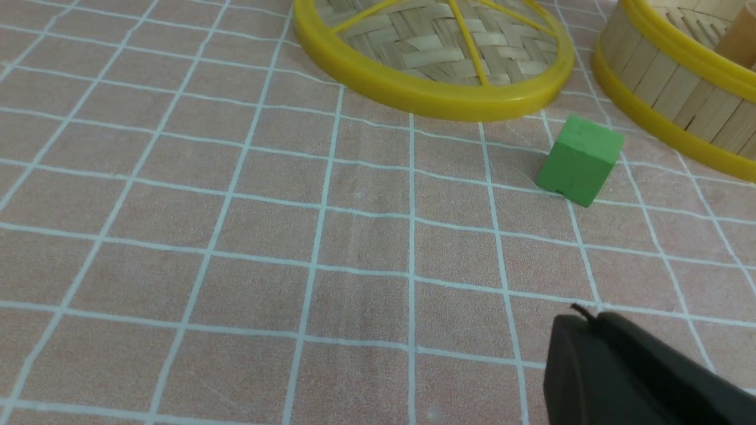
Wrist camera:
breadth of the green cube at x=582, y=159 = 35mm
depth to the green cube at x=582, y=159 = 307mm
